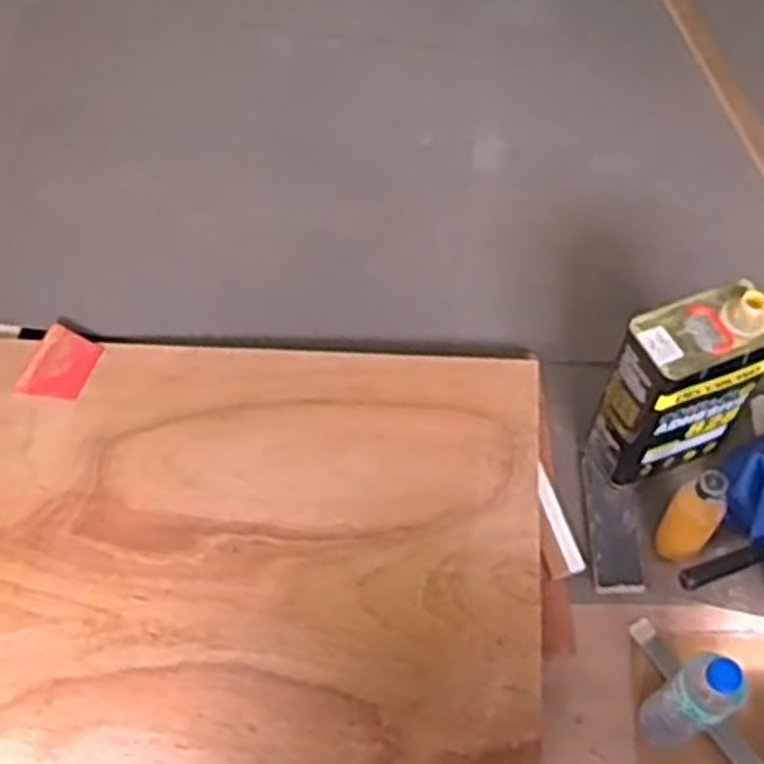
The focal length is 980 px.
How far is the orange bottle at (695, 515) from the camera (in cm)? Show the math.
Edge pixels: (717, 470), (670, 561)
Physical size: about 11.5 cm
Size in the image = sqrt((717 - 670)^2 + (561 - 470)^2) = 102 px
Depth = focal length * physical size / size in the image = 980 * 11.5 / 102 = 110.5 cm
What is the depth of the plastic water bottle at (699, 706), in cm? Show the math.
Edge pixels: (637, 726), (743, 671)
Physical size: about 12.1 cm
Size in the image = sqrt((743 - 637)^2 + (726 - 671)^2) = 119 px
Depth = focal length * physical size / size in the image = 980 * 12.1 / 119 = 99.6 cm
